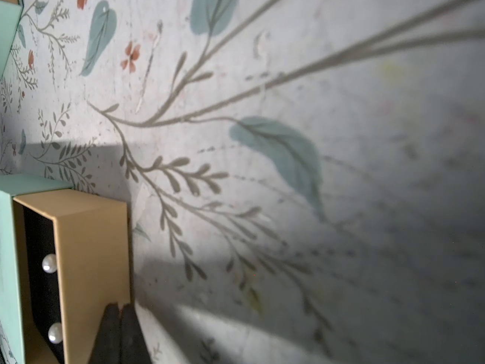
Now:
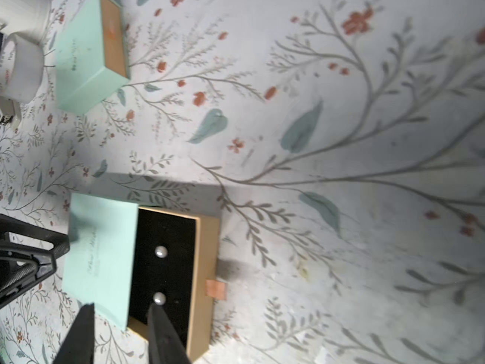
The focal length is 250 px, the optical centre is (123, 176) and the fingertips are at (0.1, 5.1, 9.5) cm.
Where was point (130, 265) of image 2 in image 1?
[17, 283]
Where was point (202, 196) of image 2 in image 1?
[104, 160]
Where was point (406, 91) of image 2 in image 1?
out of view
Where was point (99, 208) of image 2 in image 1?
out of view
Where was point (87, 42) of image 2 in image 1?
out of view
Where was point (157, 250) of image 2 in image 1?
[44, 262]
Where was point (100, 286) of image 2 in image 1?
[5, 306]
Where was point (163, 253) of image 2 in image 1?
[50, 266]
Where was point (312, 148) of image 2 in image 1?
[245, 11]
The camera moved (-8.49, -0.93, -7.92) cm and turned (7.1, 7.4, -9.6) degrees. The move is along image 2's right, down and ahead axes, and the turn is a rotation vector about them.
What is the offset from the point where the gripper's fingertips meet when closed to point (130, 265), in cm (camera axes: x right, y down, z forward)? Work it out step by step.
In image 1: (17, 283)
Lens distortion: small
Corrected for the turn = (17, 283) rotated by (-7.1, -7.4, 9.6) degrees = (-54, 306)
Disparity in x = -54 - 130 = -184 px
Pixels from centre = -54 - 123 = -177 px
Depth = (focal length · move right - pixels from centre · move ahead) / disparity = (250 · (-8.49) - (-177) · (-7.92)) / (-184) = (-2122.5 - 1401.84) / (-184) = -3524.34 / (-184) = 19.2 cm
Right of the camera ≈ 0.6 cm
Down from the camera ≈ 6.3 cm
From the fingertips = (right, down, depth) - fingertips = (0.6, 6.3, 19.2) - (0.1, 5.1, 9.5) = (0.5, 1.2, 9.7) cm
Is that point where the fingertips would close? no
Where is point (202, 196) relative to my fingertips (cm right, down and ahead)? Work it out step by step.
In image 1: (104, 160)
Lens distortion: small
Corrected for the turn = (104, 160) rotated by (-7.1, -7.4, 9.6) degrees = (72, 185)
Disparity in x = 72 - 202 = -130 px
Pixels from centre = 72 - 123 = -51 px
Depth = (focal length · move right - pixels from centre · move ahead) / disparity = (250 · (-8.49) - (-51) · (-7.92)) / (-130) = (-2122.5 - 403.92) / (-130) = -2526.42 / (-130) = 19.4 cm
Right of the camera ≈ 6.2 cm
Down from the camera ≈ 1.4 cm
From the fingertips = (right, down, depth) - fingertips = (6.2, 1.4, 19.4) - (0.1, 5.1, 9.5) = (6.1, -3.7, 9.9) cm
Is that point where the fingertips would close? no
